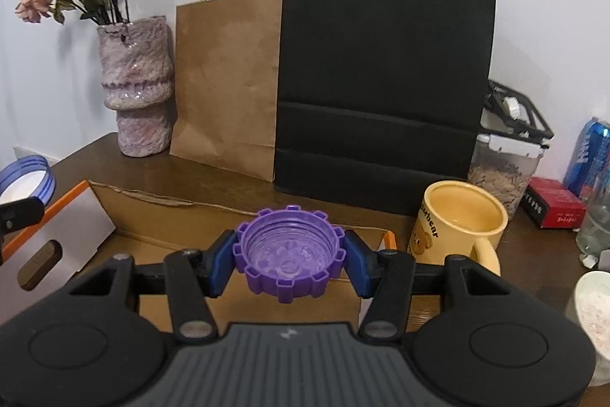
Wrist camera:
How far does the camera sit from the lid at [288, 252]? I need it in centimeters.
13.6 cm.
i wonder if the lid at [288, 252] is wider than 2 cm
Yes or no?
Yes.
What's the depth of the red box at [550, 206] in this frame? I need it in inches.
12.8 in.
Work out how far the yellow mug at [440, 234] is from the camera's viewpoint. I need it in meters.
0.260 m.
